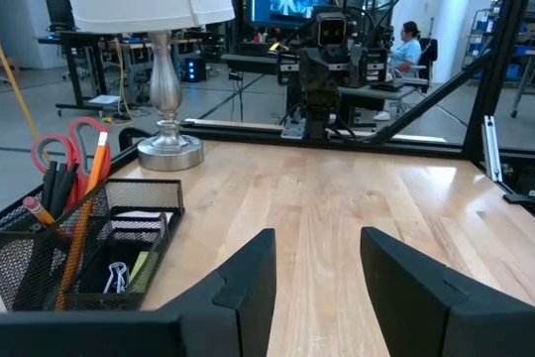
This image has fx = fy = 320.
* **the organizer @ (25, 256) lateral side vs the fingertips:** left
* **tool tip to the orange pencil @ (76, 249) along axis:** 157 millimetres
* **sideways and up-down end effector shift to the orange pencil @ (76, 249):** 204 millimetres left, then 103 millimetres down
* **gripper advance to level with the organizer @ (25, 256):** 123 millimetres
